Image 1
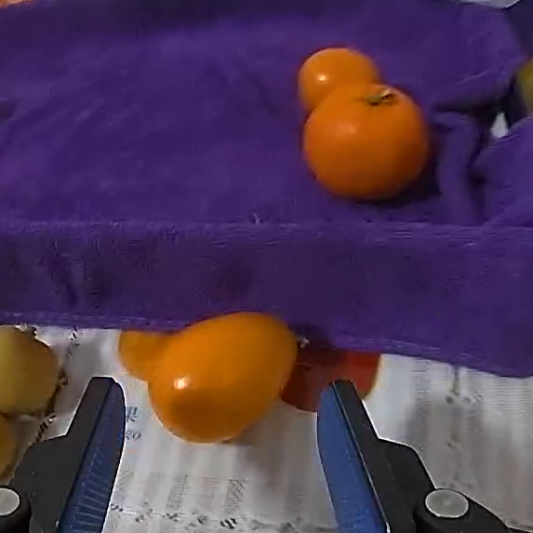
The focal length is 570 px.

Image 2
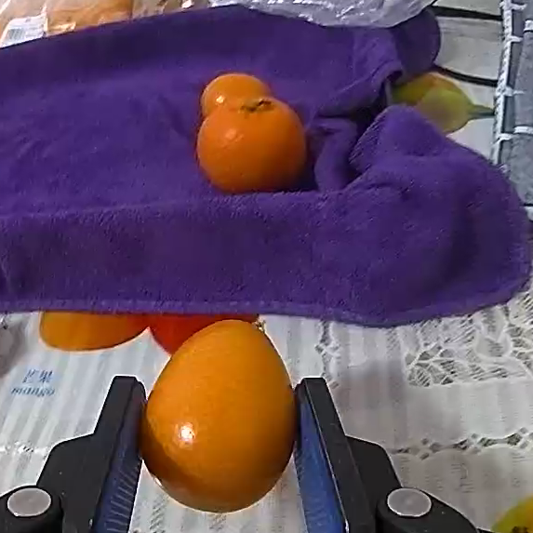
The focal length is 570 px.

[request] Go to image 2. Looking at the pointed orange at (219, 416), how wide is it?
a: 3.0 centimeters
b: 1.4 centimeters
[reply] a
